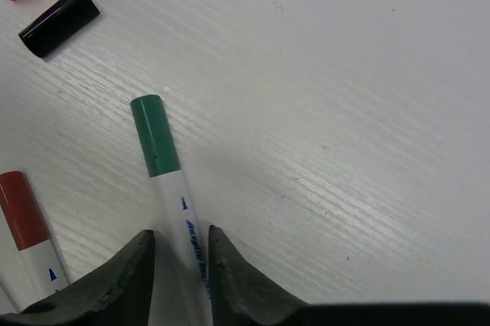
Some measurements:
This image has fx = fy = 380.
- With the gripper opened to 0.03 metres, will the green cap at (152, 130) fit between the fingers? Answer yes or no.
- yes
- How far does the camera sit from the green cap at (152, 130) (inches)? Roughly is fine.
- 6 inches or so.
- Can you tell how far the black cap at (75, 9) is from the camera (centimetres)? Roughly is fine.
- It's 14 centimetres away.
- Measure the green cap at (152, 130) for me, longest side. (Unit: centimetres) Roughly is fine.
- 3 centimetres or so.
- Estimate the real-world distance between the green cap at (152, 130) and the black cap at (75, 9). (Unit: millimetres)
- I get 53 millimetres.
